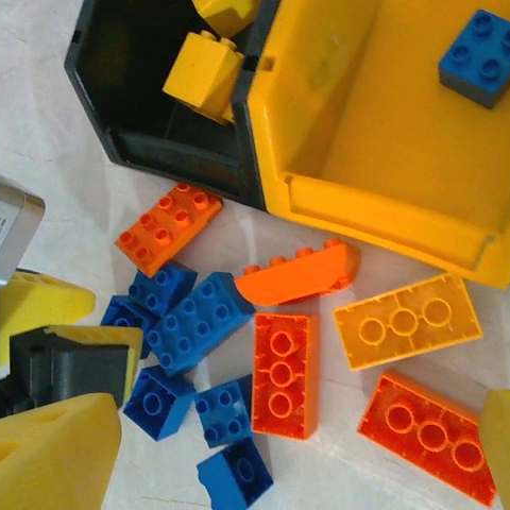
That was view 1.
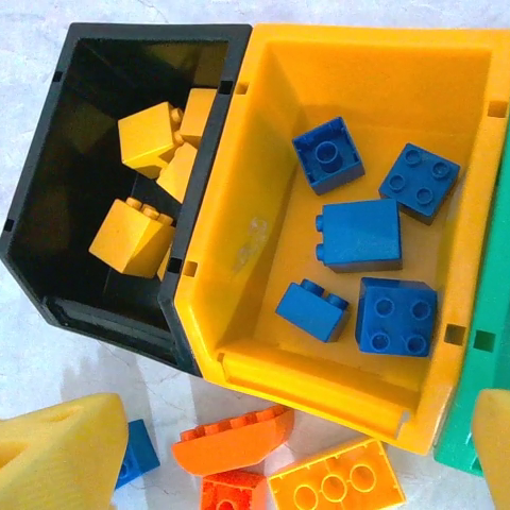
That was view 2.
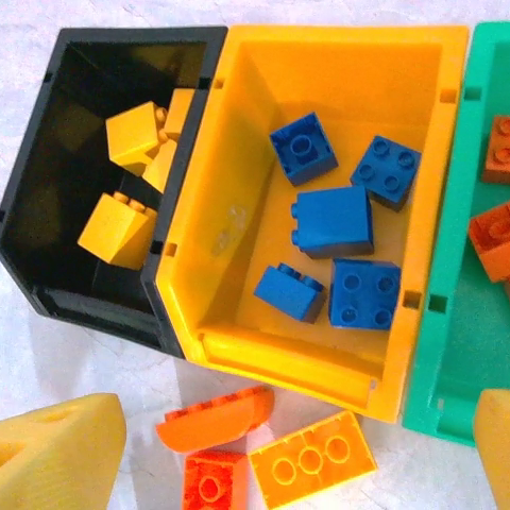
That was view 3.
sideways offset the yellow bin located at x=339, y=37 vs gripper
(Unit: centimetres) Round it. Right: 2 centimeters.
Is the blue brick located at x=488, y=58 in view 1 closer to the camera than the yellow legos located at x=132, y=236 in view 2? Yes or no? Yes.
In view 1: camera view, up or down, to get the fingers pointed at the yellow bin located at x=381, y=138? Up.
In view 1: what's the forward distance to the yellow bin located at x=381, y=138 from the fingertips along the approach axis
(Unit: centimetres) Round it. ~17 centimeters.
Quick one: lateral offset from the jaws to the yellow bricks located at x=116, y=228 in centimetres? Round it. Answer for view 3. Left: 12 centimeters.
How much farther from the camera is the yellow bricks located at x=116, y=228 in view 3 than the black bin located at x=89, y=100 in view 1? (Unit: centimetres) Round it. 4 centimeters.
